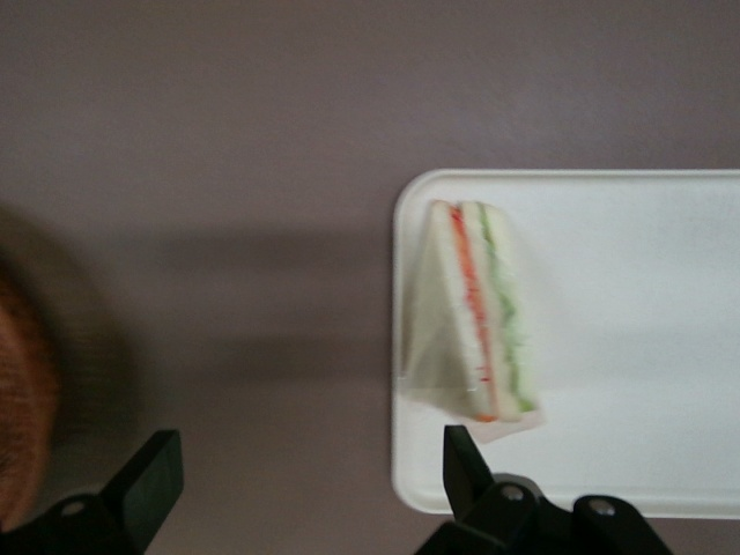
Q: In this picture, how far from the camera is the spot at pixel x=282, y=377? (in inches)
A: roughly 13.8in
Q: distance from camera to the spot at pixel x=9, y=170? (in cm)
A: roughly 32.3cm
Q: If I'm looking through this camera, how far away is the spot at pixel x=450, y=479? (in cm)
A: roughly 13.9cm
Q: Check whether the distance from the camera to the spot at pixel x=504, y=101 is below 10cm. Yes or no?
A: no
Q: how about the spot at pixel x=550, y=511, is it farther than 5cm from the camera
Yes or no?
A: yes
